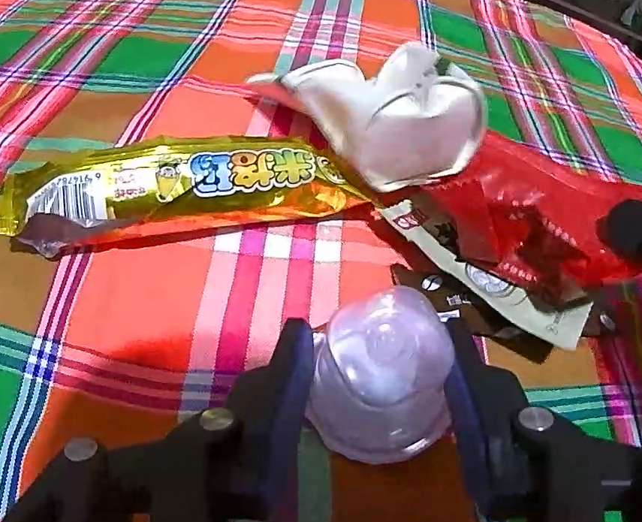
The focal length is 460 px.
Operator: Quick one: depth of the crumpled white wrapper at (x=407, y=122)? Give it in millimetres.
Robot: I'd estimate 138 millimeters.
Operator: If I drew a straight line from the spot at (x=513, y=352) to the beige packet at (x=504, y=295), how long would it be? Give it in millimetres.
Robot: 23 millimeters
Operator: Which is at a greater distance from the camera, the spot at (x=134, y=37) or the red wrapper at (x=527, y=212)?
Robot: The spot at (x=134, y=37) lies farther out.
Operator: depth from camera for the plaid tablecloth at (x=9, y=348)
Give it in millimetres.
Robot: Roughly 119 millimeters from the viewpoint.
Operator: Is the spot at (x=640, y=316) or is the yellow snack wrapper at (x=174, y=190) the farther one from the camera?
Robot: That's the spot at (x=640, y=316).
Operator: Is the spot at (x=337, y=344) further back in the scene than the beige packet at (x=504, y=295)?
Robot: No.
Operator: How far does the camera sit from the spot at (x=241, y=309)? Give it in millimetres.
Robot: The depth is 141 millimeters.
